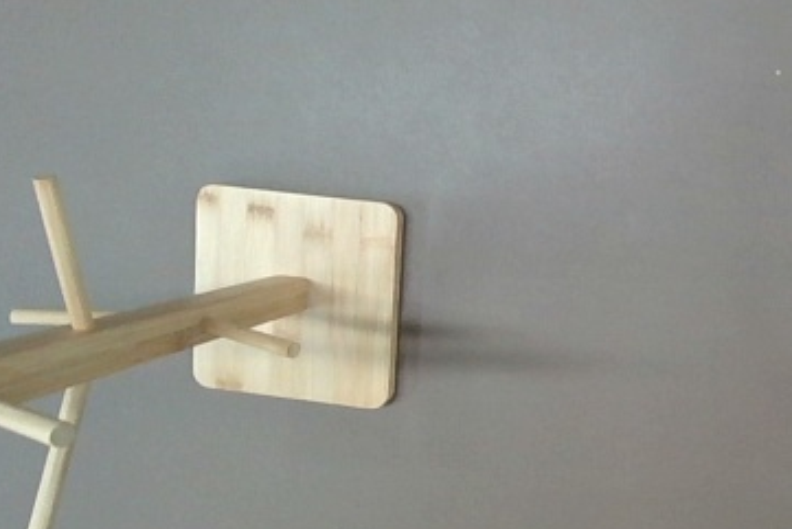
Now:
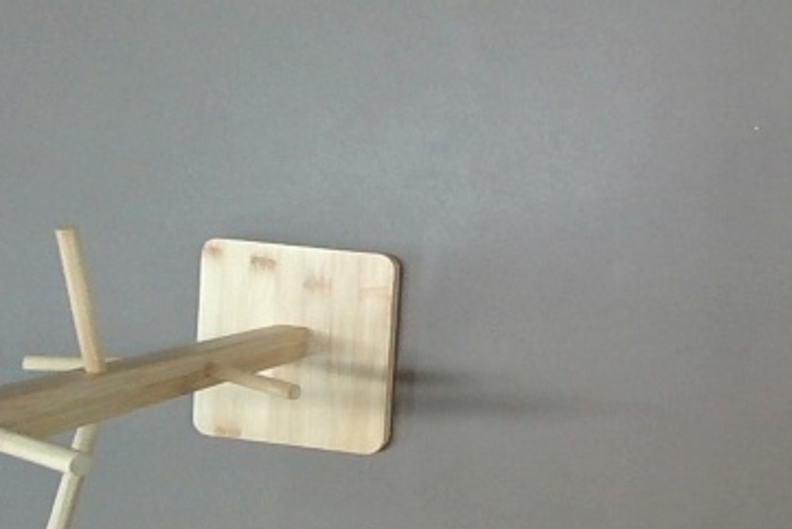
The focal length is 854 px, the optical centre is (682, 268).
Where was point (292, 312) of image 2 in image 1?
[292, 263]
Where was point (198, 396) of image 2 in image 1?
[197, 350]
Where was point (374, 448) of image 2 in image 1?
[379, 403]
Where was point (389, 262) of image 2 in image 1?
[391, 210]
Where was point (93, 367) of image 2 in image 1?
[80, 324]
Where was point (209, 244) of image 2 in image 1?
[204, 191]
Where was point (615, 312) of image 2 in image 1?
[628, 266]
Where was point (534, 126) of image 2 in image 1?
[543, 68]
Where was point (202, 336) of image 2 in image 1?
[200, 288]
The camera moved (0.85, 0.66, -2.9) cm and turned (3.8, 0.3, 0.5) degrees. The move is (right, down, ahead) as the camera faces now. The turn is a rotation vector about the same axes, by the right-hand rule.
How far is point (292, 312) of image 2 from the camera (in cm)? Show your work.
Match in image 1: (292, 263)
Lens distortion: small
Without the rotation = (292, 263) rotated by (-3.8, -0.3, -0.5) degrees = (286, 323)
Shift in y = 323 - 312 = 11 px
Pixels from centre = 323 - 268 = 55 px
Depth = (focal length · move down - pixels from centre · move ahead) / shift = (854 · 0.66 - 55 · (-2.9)) / 11 = (563.64 - (-159.5)) / 11 = 723.14 / 11 = 65.7 cm
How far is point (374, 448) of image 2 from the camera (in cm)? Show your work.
Match in image 1: (379, 403)
Lens distortion: small
Without the rotation = (379, 403) rotated by (-3.8, -0.3, -0.5) degrees = (371, 465)
Shift in y = 465 - 448 = 17 px
Pixels from centre = 465 - 268 = 197 px
Depth = (focal length · move down - pixels from centre · move ahead) / shift = (854 · 0.66 - 197 · (-2.9)) / 17 = (563.64 - (-571.3)) / 17 = 1134.94 / 17 = 66.8 cm
